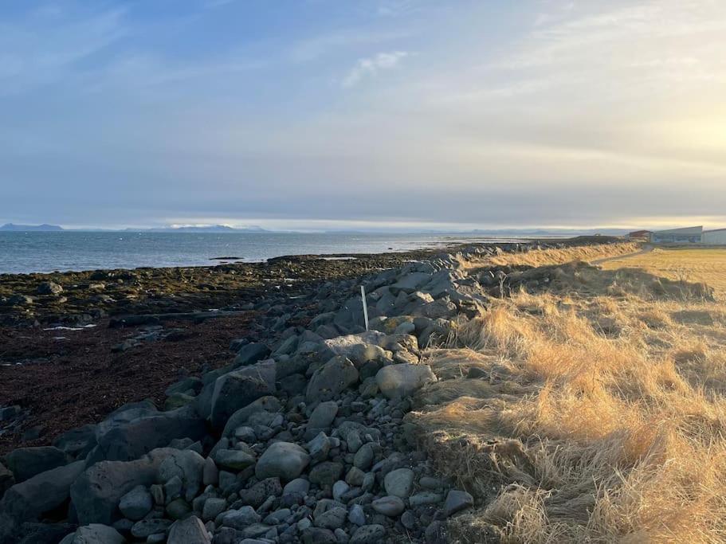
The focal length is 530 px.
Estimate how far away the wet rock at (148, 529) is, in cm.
355.5
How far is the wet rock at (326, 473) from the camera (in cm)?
373.0
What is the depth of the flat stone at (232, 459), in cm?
401.4
